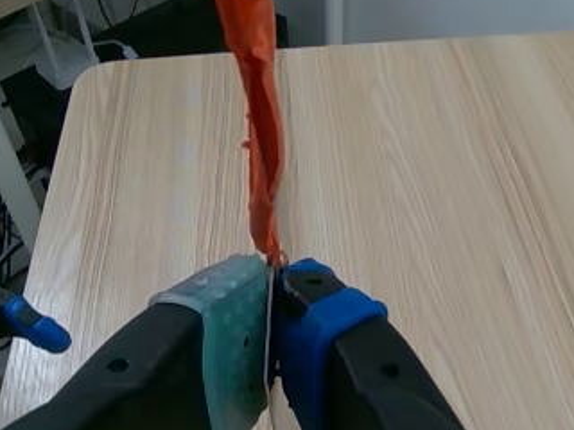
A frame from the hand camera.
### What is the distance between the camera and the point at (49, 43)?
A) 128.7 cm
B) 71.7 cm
A

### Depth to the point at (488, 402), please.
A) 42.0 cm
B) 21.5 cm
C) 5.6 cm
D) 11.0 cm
A

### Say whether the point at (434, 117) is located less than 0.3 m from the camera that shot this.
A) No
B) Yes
A

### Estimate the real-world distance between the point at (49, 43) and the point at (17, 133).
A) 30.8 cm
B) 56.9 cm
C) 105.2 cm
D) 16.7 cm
D

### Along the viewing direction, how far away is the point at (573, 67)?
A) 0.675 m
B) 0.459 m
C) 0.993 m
A

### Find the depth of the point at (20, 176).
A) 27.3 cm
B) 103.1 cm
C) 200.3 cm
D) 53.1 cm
B

